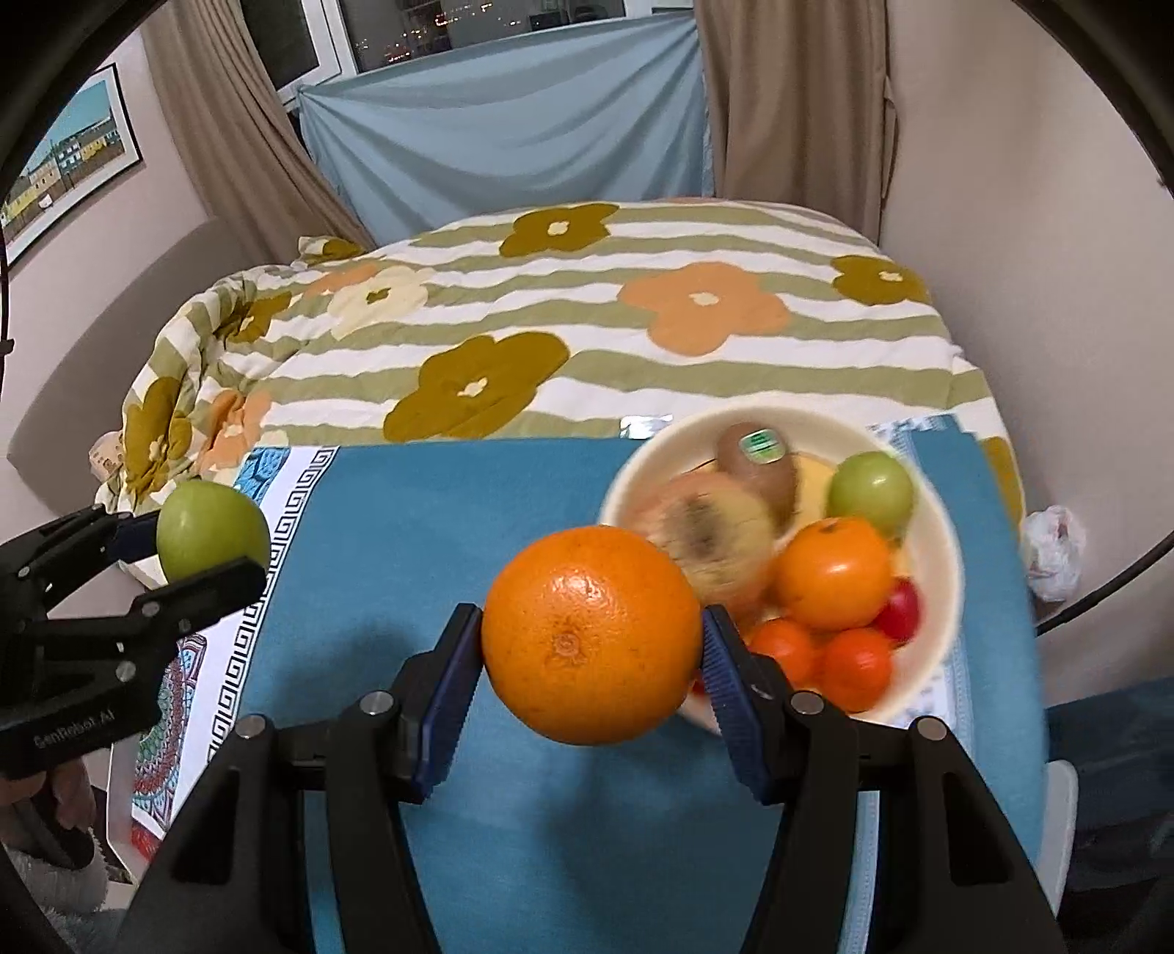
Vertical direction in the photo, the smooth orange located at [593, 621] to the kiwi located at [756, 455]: up.
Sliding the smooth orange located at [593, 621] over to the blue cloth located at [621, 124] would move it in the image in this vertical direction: up.
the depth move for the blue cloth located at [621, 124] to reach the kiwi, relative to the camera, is closer
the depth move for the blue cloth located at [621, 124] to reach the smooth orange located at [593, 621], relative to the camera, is closer
